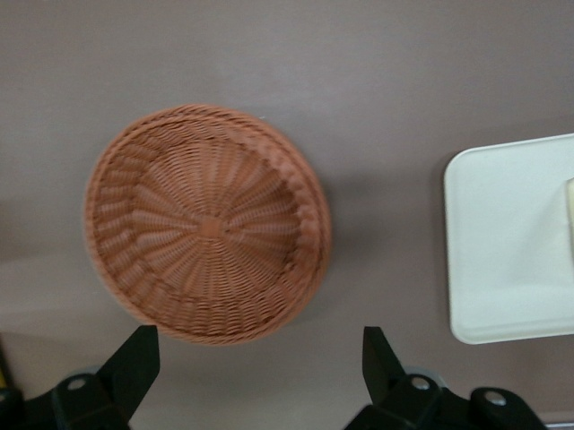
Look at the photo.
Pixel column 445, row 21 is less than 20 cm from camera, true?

nope

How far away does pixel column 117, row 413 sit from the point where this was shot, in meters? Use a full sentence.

The depth of pixel column 117, row 413 is 0.085 m.

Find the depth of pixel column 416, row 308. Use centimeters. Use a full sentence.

The depth of pixel column 416, row 308 is 47.6 cm.

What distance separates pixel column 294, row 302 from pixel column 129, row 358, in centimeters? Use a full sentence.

The vector from pixel column 294, row 302 to pixel column 129, row 358 has a length of 31.0 cm.

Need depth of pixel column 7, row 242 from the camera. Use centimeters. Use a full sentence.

In camera coordinates, pixel column 7, row 242 has a depth of 48.4 cm.

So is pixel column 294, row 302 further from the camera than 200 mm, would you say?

yep

